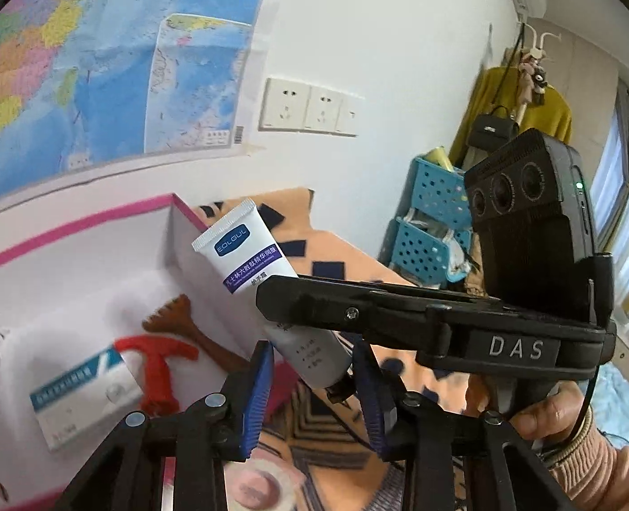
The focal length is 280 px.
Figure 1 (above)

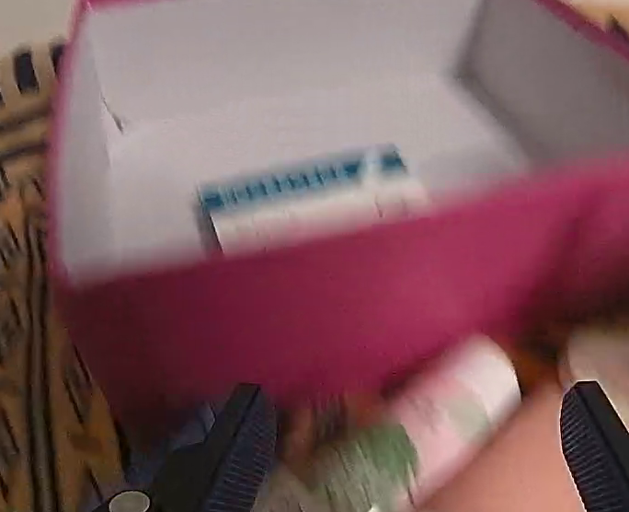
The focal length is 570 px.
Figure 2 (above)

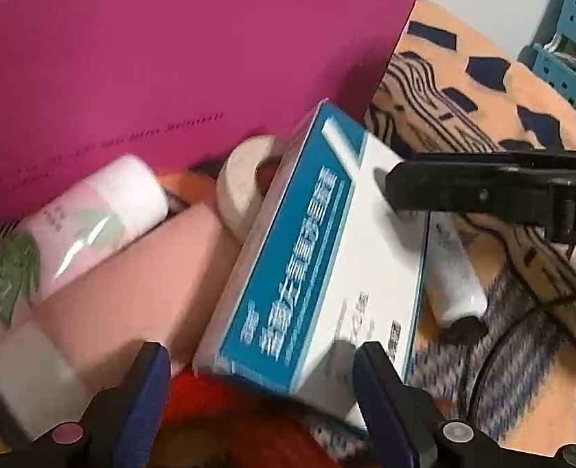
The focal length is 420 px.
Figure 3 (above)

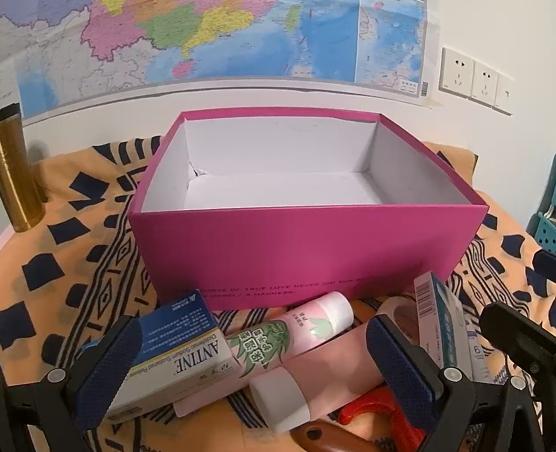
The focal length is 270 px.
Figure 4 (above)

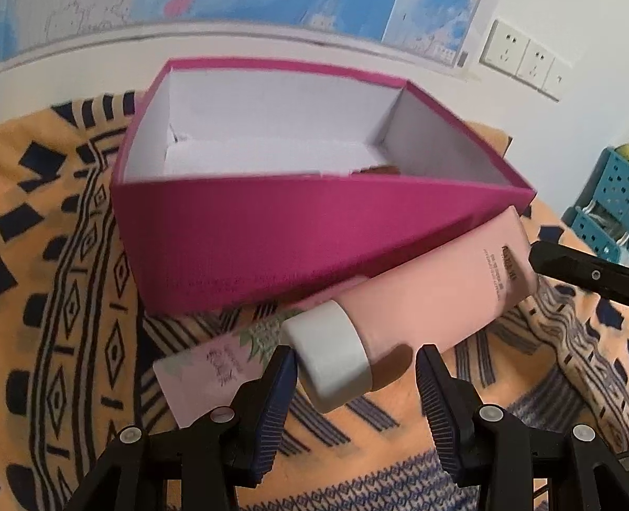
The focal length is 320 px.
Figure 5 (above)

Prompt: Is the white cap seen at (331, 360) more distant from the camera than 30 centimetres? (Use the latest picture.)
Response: no

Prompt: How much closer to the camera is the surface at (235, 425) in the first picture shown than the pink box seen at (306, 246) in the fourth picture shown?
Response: 11.9 centimetres

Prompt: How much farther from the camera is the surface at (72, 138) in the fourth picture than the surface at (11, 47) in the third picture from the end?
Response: 28.1 centimetres

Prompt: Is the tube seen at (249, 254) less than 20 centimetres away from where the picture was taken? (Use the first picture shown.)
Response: yes

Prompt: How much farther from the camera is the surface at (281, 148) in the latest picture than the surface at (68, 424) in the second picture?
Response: 14.4 centimetres

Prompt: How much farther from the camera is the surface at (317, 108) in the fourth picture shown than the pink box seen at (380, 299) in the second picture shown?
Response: 16.5 centimetres

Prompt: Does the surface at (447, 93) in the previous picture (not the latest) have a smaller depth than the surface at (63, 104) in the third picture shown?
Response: no

